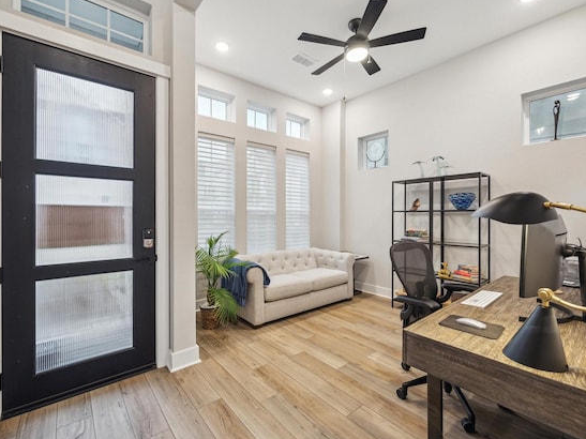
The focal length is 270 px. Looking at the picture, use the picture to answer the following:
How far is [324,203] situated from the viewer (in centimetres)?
536

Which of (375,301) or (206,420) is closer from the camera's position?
(206,420)

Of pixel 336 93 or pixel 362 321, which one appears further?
pixel 336 93

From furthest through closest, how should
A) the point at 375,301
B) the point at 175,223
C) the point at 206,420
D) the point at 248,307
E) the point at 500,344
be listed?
1. the point at 375,301
2. the point at 248,307
3. the point at 175,223
4. the point at 206,420
5. the point at 500,344

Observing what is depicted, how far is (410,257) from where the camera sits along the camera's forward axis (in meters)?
2.29

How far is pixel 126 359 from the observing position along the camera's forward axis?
7.21 feet

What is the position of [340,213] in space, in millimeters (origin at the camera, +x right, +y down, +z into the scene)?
(846, -113, 5042)

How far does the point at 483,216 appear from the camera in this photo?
112cm

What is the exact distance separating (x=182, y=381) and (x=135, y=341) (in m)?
0.52

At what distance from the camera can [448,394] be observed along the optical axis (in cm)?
214

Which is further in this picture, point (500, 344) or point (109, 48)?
point (109, 48)

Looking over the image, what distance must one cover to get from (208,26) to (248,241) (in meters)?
2.89

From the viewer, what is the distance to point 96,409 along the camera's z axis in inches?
72.6

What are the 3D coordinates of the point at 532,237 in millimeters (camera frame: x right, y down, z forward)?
(1013, 73, 1213)

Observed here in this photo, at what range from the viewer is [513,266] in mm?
3373

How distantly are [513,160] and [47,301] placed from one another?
15.7 feet

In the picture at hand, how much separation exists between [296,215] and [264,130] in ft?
5.26

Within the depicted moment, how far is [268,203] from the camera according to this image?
459 centimetres

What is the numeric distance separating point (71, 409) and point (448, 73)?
17.6 ft

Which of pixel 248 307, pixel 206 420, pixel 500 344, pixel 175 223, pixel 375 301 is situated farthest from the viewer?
pixel 375 301

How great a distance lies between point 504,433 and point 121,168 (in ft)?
10.6

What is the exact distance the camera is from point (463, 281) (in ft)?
11.6

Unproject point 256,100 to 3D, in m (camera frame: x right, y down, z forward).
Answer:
(-0.60, -1.95, 4.39)
